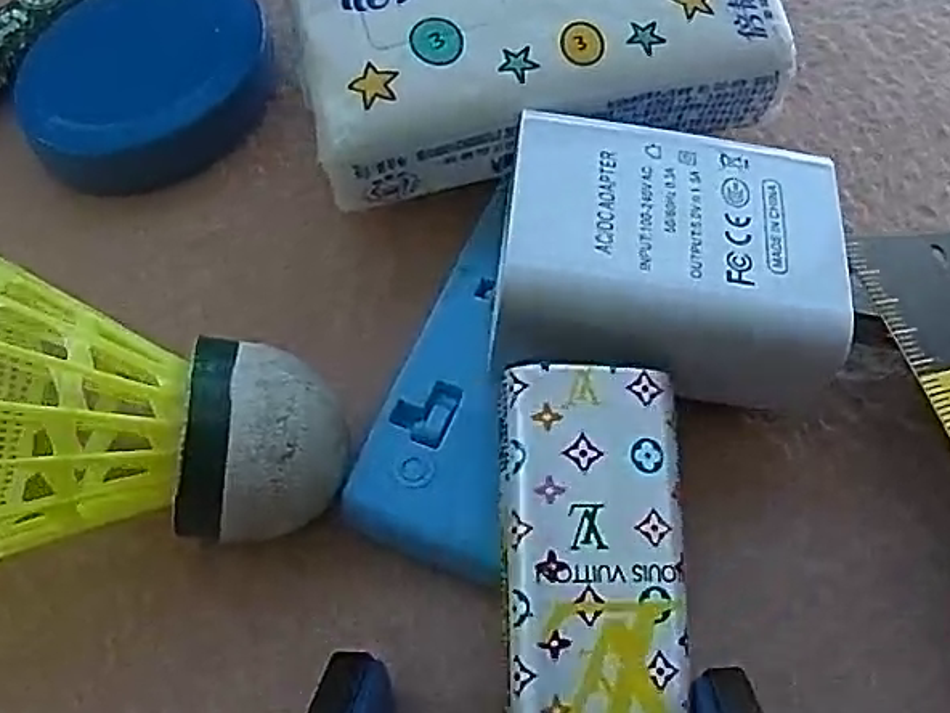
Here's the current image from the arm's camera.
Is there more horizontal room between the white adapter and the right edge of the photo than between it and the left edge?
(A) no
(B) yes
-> A
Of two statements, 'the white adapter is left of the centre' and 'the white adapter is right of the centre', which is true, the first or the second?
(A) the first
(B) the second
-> B
